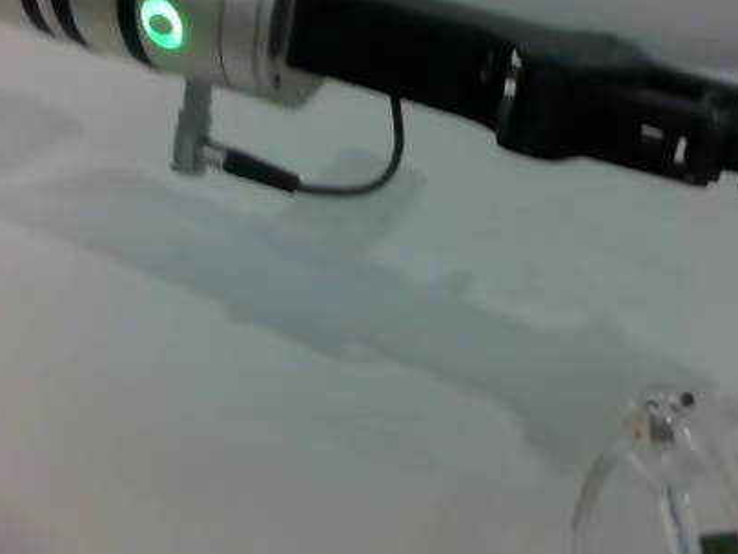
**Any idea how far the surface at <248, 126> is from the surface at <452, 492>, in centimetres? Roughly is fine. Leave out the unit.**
24

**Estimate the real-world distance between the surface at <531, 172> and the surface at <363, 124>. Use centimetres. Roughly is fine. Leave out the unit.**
9

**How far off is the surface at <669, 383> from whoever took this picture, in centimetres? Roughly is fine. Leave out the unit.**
43

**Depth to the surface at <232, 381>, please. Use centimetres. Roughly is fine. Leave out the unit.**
39

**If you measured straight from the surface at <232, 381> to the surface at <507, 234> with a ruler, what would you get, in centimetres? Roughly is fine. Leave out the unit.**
17

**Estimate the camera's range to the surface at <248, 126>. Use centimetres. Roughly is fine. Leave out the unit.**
54

